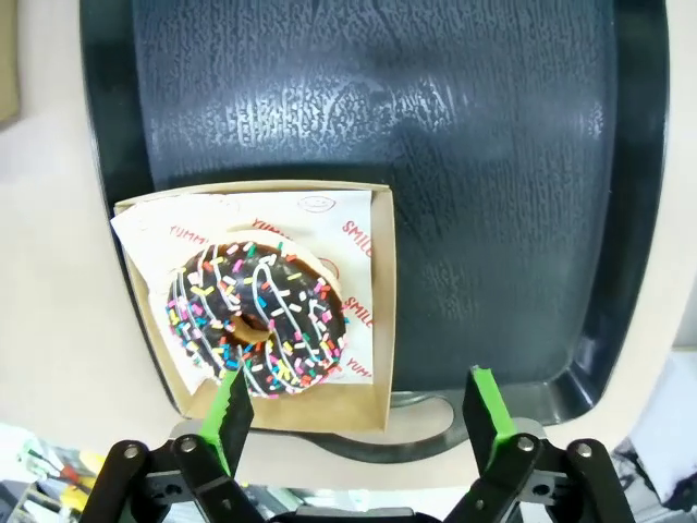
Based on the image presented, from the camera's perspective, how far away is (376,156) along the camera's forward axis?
0.183m

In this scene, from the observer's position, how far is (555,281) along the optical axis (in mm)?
208

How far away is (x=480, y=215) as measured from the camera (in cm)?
19.3

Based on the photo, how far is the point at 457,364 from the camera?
23.7cm

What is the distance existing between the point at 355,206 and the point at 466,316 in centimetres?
10.2

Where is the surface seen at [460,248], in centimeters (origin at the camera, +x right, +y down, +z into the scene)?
(5.8, -1.1, 20.2)

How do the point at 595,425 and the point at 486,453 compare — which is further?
the point at 595,425

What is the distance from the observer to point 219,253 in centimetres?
17.2

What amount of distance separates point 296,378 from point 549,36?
213 mm

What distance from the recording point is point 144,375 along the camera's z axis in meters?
0.267

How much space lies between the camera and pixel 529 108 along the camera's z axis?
0.168 meters

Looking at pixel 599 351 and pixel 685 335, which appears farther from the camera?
pixel 685 335

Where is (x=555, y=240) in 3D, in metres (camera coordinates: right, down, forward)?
(0.113, -0.017, 0.197)

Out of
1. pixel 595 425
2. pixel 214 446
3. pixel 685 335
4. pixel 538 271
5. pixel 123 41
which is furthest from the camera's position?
pixel 685 335

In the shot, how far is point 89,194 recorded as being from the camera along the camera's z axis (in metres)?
0.205

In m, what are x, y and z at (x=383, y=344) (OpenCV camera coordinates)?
(0.017, 0.037, 0.194)

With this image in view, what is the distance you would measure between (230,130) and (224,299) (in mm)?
82

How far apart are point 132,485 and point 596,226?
0.237 metres

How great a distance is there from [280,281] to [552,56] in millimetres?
170

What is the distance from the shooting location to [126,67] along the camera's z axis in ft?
0.530

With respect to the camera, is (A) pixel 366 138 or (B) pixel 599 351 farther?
(B) pixel 599 351

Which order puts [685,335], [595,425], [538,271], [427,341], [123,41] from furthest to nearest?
[685,335] → [595,425] → [427,341] → [538,271] → [123,41]

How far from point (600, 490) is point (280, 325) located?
14.4cm
